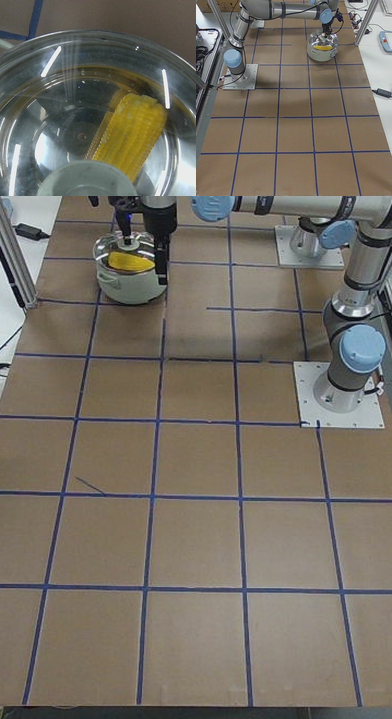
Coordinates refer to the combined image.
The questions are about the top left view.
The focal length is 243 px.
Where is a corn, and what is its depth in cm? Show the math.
Pixel: (132, 130)
Edges: (109, 121), (153, 146)
Apparent size = sqrt((153 - 109)**2 + (146 - 121)**2) = 51 px
Actual size ~ 5.0 cm
Depth = focal length * actual size / apparent size = 243 * 5.0 / 51 = 23.8 cm
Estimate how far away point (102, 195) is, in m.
0.153
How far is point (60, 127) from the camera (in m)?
0.293
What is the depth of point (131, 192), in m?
0.172
